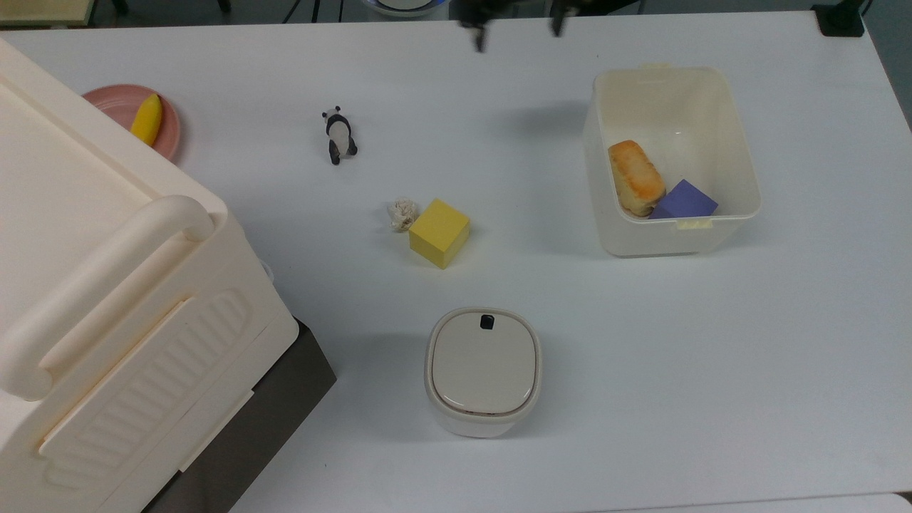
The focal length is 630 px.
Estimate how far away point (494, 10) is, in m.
0.65
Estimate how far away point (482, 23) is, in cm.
66.8
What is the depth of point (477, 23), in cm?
66.5
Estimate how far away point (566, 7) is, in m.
0.68
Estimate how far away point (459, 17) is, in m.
0.65
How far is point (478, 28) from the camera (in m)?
0.68
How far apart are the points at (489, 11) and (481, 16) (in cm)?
0.9
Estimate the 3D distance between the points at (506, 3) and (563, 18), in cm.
8.5
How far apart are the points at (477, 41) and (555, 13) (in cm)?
9.3
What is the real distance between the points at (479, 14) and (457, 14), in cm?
2.3
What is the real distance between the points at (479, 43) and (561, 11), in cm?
9.6
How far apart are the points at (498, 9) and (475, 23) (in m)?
0.03
